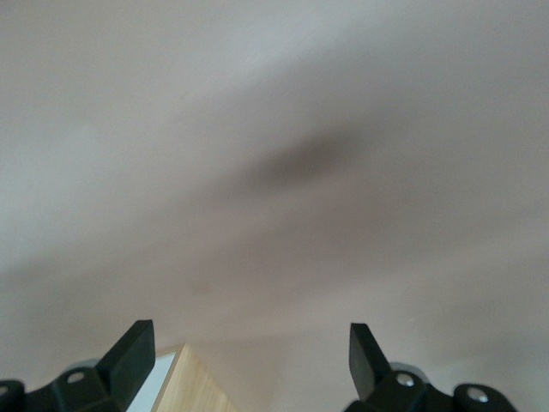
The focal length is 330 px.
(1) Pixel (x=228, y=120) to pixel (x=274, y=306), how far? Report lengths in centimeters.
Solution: about 26.4 centimeters
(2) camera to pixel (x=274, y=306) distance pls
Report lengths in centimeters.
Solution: about 47.1 centimeters
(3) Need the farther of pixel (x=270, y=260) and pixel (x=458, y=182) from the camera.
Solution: pixel (x=270, y=260)
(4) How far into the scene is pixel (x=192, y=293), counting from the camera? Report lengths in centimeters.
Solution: about 47.1 centimeters
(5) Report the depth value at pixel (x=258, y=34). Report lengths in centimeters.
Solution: about 33.1 centimeters
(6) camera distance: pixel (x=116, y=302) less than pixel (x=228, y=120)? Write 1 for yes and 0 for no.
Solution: 0
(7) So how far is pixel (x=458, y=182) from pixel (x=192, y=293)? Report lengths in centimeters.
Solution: about 37.3 centimeters
